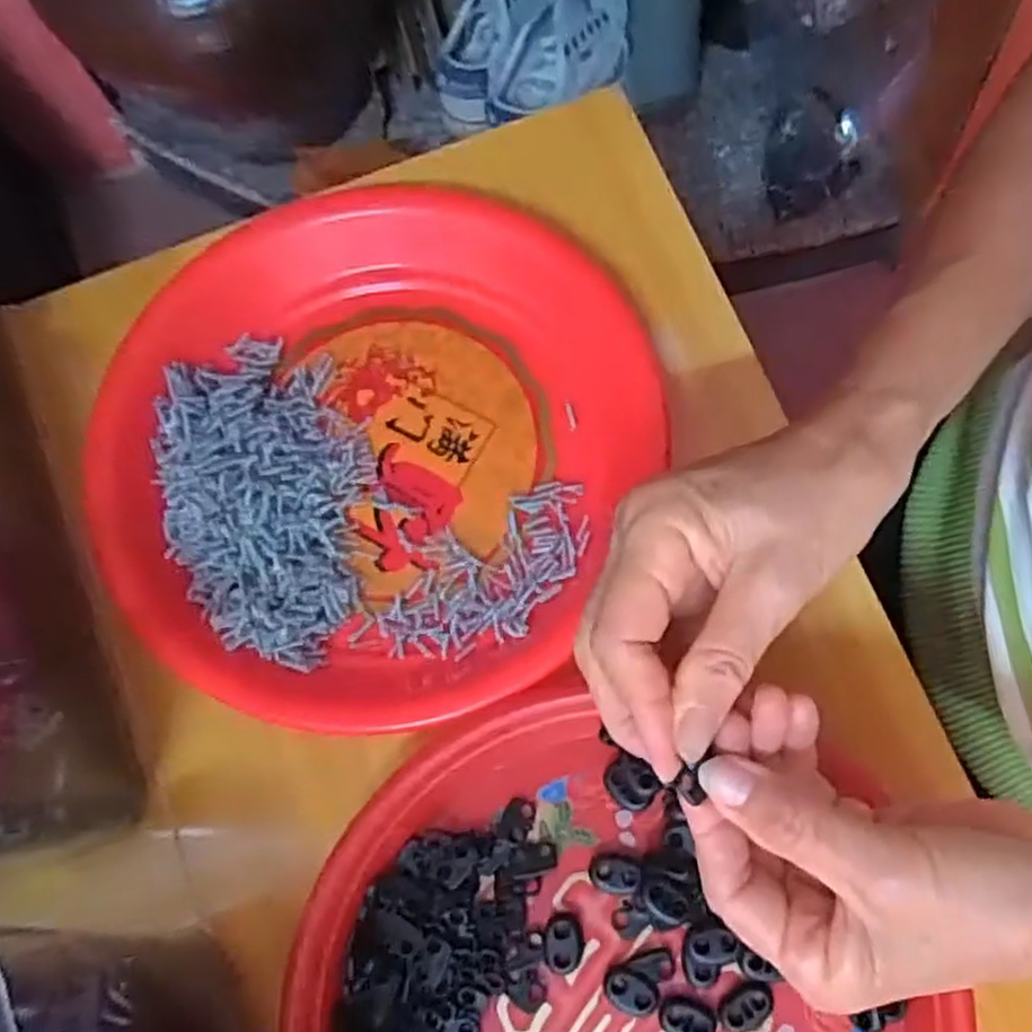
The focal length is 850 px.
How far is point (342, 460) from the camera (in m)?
0.340
